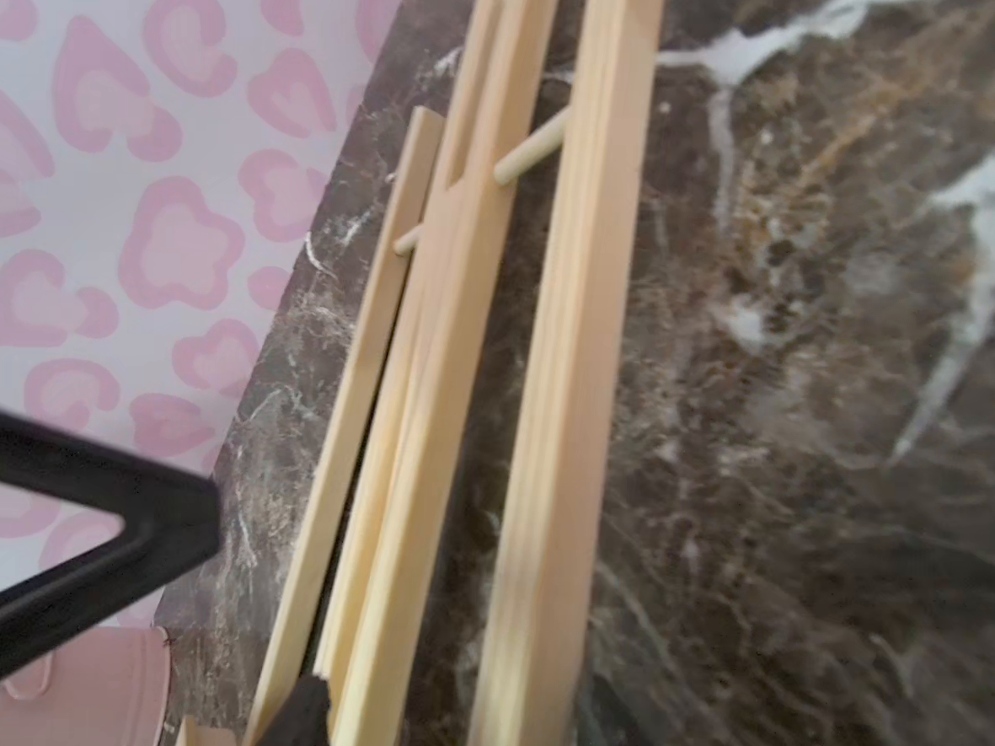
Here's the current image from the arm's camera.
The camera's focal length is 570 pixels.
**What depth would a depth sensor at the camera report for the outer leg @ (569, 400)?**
10.0cm

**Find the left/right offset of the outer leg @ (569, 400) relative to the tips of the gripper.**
Right by 2.1cm

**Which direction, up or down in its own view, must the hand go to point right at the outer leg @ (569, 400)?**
Up

